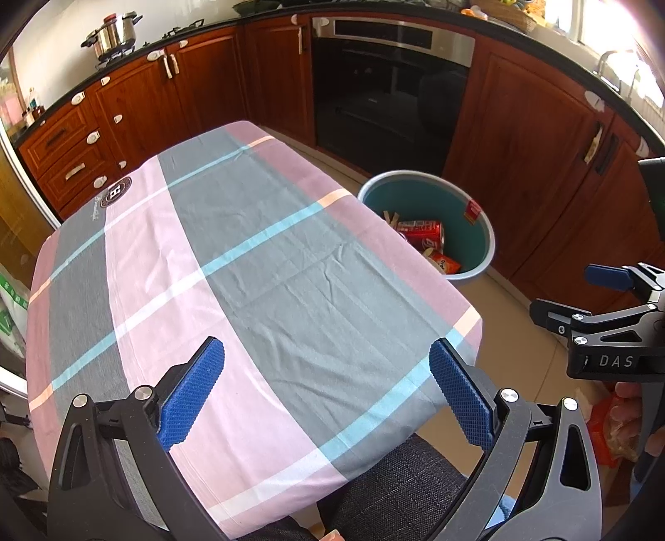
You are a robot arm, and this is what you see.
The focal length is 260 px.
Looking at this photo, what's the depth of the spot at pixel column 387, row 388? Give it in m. about 0.185 m
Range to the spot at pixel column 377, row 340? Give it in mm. about 208 mm
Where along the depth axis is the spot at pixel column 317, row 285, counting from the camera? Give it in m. about 0.239 m
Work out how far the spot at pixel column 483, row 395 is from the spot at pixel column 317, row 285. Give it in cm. about 18.6 cm
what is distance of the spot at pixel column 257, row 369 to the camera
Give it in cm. about 19.6 cm
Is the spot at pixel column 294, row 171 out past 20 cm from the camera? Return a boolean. true
